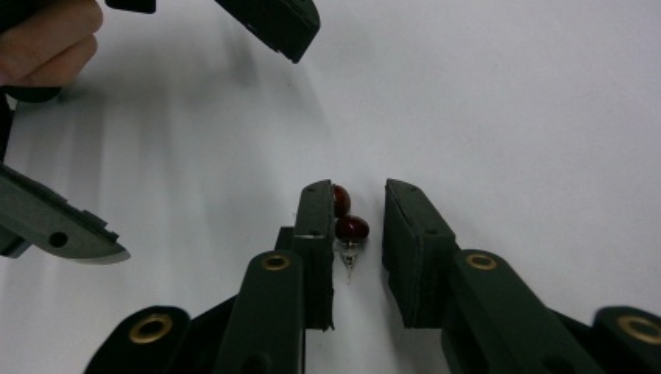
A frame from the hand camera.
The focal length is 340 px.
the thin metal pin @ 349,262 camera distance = 10.8 centimetres
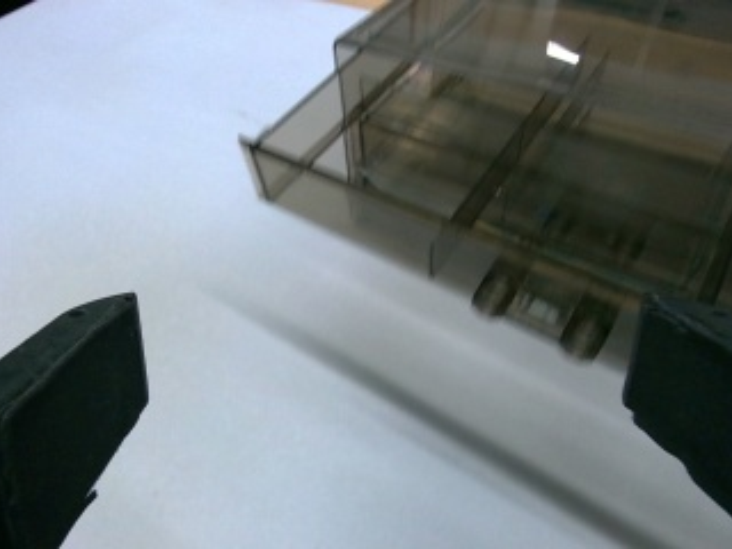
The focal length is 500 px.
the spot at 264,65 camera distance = 40.5 centimetres
